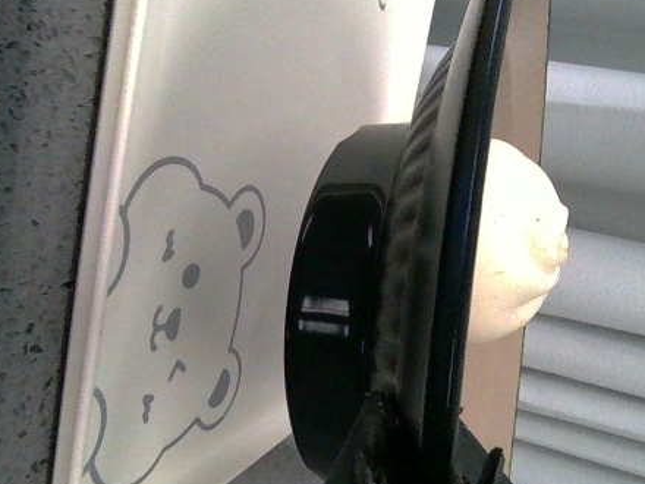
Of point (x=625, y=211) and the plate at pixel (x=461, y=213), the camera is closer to the plate at pixel (x=461, y=213).
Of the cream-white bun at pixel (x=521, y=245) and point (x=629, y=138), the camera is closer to the cream-white bun at pixel (x=521, y=245).
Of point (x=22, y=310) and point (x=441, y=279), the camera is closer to point (x=441, y=279).
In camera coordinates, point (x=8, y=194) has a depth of 5 inches.
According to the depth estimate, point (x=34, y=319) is 6 inches from the camera.
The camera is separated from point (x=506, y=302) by 6 inches.
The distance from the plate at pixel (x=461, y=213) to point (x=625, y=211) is 14 inches.
